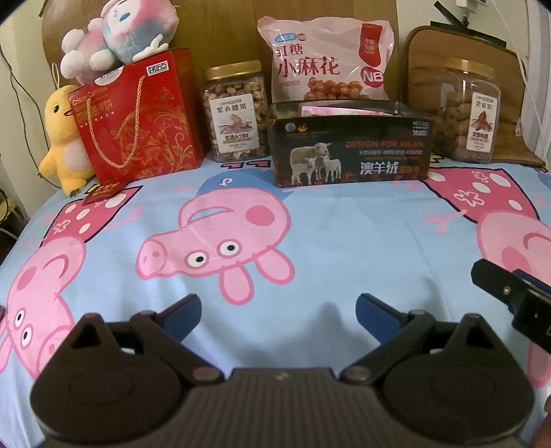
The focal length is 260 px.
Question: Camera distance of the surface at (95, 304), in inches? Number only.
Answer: 7.1

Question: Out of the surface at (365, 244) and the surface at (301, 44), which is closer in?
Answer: surface at (365, 244)

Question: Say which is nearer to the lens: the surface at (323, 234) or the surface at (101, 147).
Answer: surface at (323, 234)

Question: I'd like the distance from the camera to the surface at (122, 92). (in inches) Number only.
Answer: 10.8

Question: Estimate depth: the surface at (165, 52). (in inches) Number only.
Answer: 9.9

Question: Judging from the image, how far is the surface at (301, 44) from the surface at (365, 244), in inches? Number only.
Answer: 12.6

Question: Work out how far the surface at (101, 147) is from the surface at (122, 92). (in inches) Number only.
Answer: 4.1

